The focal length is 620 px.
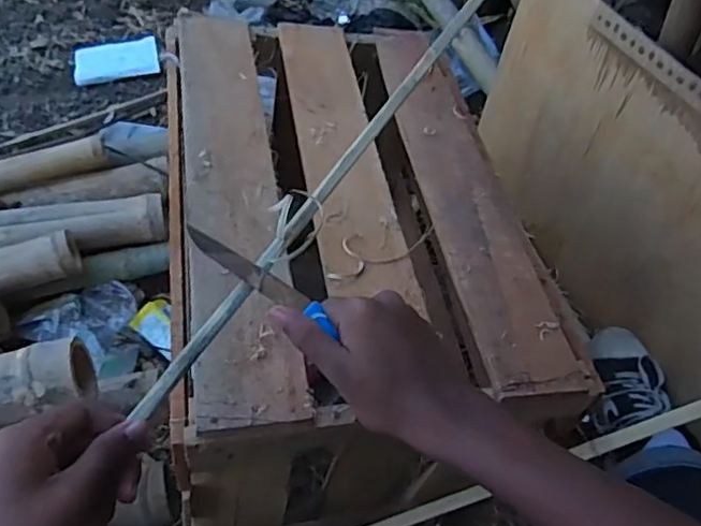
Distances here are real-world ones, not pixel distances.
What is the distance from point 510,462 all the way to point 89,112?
122.9 cm

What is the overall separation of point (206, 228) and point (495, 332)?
0.284 m

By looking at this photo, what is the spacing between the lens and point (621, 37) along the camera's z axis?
80.1 cm

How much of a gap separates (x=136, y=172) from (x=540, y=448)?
933 mm

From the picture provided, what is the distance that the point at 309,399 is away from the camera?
0.481 m

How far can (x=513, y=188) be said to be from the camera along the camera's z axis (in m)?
1.085

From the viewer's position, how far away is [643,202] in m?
0.797

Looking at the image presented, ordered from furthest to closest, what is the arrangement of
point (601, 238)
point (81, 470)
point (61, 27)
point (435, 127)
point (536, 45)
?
point (61, 27)
point (536, 45)
point (601, 238)
point (435, 127)
point (81, 470)

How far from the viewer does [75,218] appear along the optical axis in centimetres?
97.7

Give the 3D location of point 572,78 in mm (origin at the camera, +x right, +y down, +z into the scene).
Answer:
(321, -264, 896)

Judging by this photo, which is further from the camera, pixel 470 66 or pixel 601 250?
pixel 470 66

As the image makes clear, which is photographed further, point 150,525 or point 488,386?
point 150,525

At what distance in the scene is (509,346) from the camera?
544 mm

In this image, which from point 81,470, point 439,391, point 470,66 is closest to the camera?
point 81,470

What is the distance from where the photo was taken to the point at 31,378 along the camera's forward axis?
61.0cm

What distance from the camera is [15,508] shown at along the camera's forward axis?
30.8 centimetres

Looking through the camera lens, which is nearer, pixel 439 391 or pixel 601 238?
pixel 439 391

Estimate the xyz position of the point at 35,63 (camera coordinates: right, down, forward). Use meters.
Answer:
(-0.693, -0.438, 1.439)

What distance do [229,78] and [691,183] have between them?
557 mm

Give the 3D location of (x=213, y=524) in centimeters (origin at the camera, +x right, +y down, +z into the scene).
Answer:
(-14.4, 27.6, 65.2)

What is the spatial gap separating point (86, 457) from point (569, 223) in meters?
0.780

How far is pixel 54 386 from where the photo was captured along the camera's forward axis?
60.9 centimetres

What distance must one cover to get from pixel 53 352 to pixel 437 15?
3.232ft
